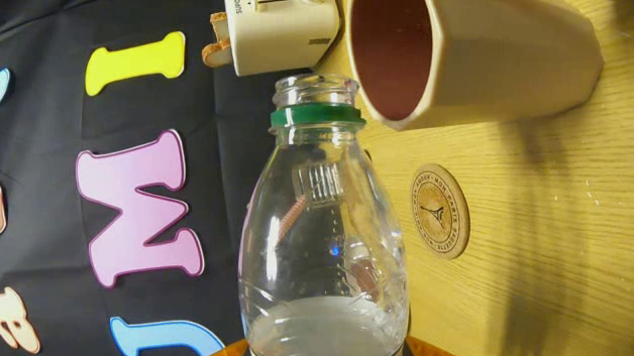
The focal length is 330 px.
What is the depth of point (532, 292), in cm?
18.4
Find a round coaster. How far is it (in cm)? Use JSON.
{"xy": [438, 200], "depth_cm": 28.4}
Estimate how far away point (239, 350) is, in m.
0.124
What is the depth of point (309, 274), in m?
0.095
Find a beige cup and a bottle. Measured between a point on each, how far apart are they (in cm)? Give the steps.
Beige cup: pixel (473, 53), depth ≈ 8.8 cm
Bottle: pixel (321, 250), depth ≈ 9.6 cm
Gap across the image ≈ 8.5 cm
Depth gap = 9.6 - 8.8 = 0.8 cm
Distance = √(gap across the image² + depth gap²) = √(8.5² + 0.8²) = 8.5 cm
